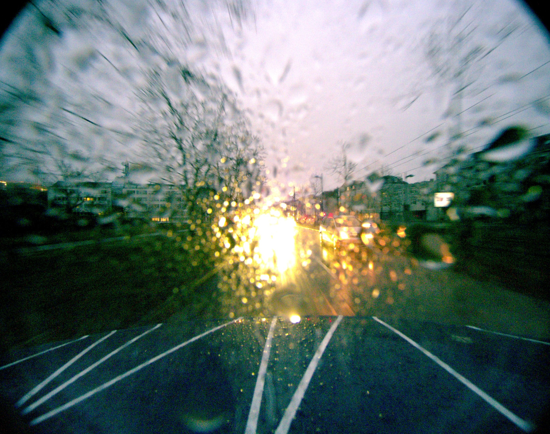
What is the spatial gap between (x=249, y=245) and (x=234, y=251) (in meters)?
3.17

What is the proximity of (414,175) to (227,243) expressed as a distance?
22615 millimetres

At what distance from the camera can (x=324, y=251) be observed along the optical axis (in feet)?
30.1

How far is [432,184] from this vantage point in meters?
52.4

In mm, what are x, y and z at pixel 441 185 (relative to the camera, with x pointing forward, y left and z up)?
(50187, -43001, 8628)

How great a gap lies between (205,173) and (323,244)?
9495 millimetres

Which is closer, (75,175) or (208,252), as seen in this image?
(208,252)

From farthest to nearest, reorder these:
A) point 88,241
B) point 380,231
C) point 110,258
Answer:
point 380,231 → point 88,241 → point 110,258

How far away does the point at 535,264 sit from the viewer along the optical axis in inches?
218

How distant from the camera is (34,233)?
20859 mm

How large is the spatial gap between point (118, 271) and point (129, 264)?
0.98 m

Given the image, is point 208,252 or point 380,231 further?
point 380,231

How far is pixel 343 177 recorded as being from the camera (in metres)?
16.5

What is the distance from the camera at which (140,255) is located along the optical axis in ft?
27.7

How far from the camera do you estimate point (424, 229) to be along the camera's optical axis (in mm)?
19124

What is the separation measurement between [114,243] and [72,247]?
193cm

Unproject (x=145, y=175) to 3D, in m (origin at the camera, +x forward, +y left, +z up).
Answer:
(12.04, 8.14, 2.70)

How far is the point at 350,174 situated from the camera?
635 inches

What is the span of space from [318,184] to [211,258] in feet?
72.0

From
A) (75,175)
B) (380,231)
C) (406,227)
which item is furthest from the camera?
(75,175)

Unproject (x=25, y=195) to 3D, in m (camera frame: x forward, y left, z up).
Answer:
(24.66, 31.95, 3.05)

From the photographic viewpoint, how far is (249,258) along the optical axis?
27.1 ft

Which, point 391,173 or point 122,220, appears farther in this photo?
point 122,220
